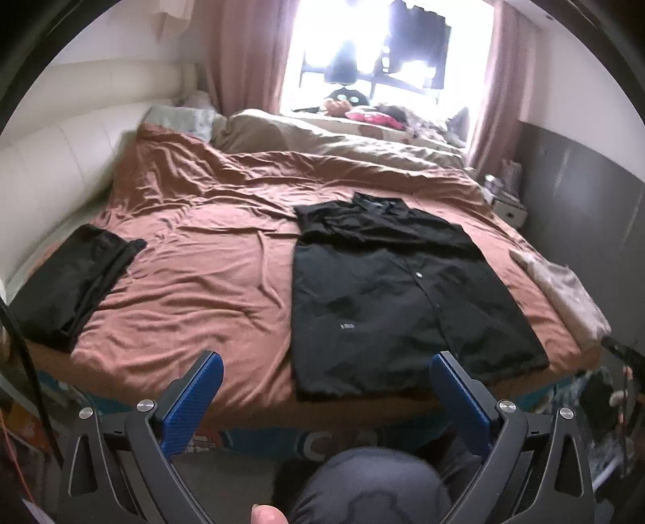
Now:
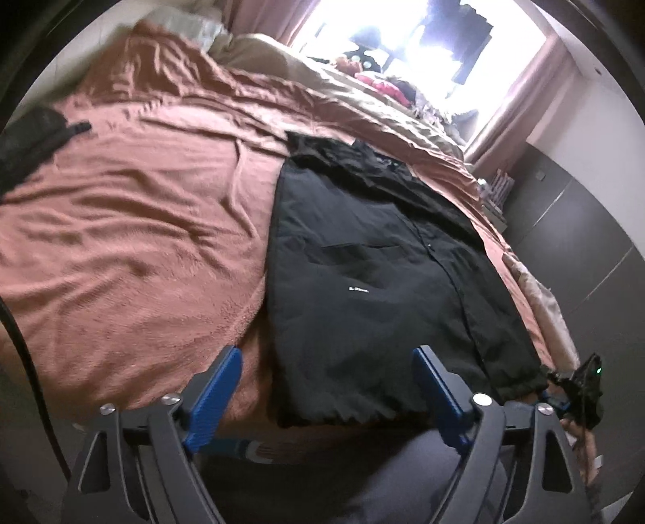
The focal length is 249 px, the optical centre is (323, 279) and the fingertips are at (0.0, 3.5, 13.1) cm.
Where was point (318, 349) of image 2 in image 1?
[316, 363]
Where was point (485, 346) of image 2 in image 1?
[461, 344]
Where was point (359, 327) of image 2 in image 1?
[345, 349]
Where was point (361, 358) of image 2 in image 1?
[343, 365]
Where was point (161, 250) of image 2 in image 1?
[230, 326]
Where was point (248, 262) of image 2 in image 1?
[281, 323]
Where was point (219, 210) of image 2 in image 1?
[259, 293]
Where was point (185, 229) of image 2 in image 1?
[240, 311]
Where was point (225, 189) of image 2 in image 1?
[259, 279]
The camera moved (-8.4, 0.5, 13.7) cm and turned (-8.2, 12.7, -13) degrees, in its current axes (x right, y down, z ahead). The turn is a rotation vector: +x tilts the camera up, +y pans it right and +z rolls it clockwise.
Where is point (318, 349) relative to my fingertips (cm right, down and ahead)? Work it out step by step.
Same point in image 1: (316, 363)
Lens distortion: small
With the camera's turn undone = (316, 363) rotated by (8.2, -12.7, 13) degrees = (246, 318)
Parallax in x = 246 - 318 = -72 px
Pixels from centre = 246 - 323 = -77 px
Depth = (focal length · move right - pixels from centre · move ahead) / parallax = (249 · (-8.4) - (-77) · 13.7) / (-72) = (-2091.6 - (-1054.9)) / (-72) = -1036.7 / (-72) = 14.4 cm
Right of the camera ≈ -0.3 cm
Down from the camera ≈ 4.2 cm
Offset = (right, down, depth) - fingertips = (-0.3, 4.2, 14.4) - (0.0, 3.5, 13.1) = (-0.3, 0.7, 1.3) cm
Between the fingers? maybe
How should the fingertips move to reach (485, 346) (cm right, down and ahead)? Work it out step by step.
Same point in image 1: (461, 344)
Lens distortion: too large to triangulate
Estimated depth ≈ 24.3 cm
Right of the camera ≈ 19.3 cm
Down from the camera ≈ 8.1 cm
Offset = (right, down, depth) - fingertips = (19.3, 8.1, 24.3) - (0.0, 3.5, 13.1) = (19.3, 4.6, 11.2) cm
Between the fingers? no
